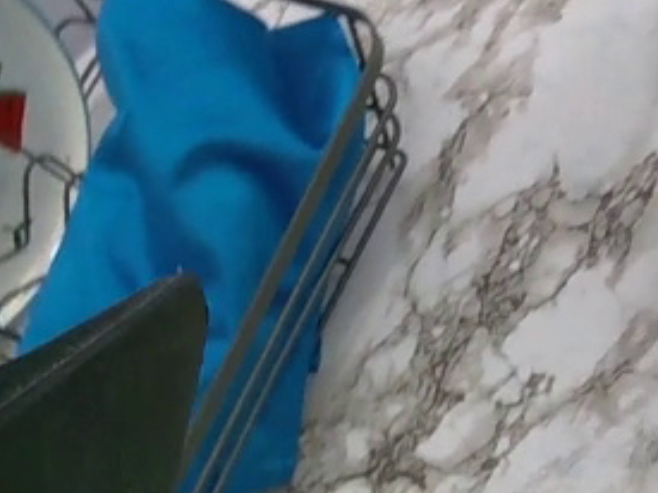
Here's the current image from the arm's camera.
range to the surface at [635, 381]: 40 centimeters
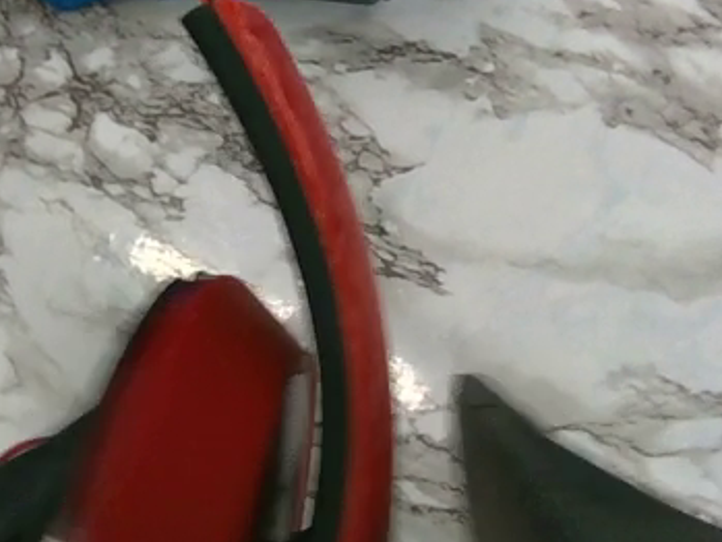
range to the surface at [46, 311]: 36 centimeters
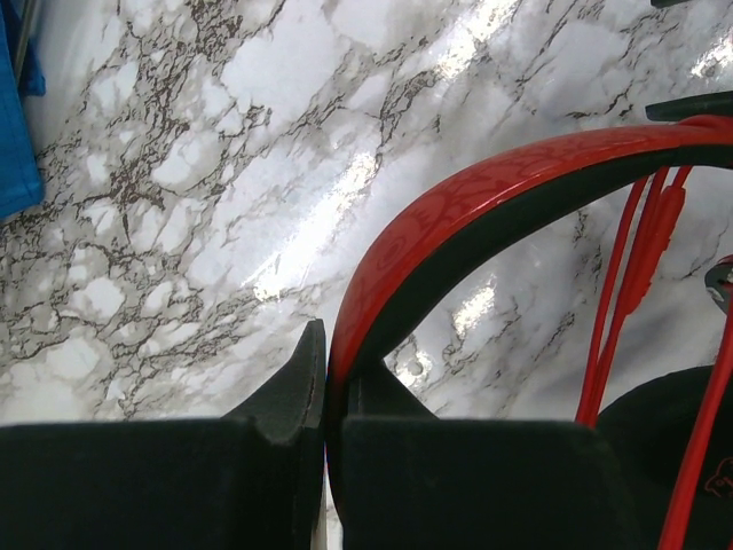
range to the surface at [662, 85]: 20 centimeters
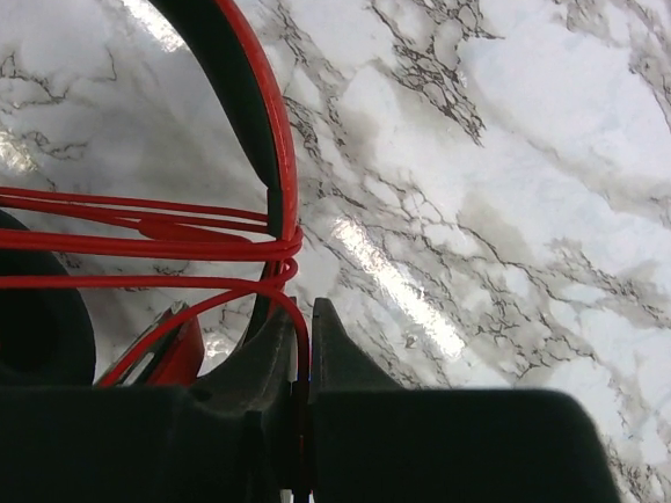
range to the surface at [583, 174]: 26 centimeters
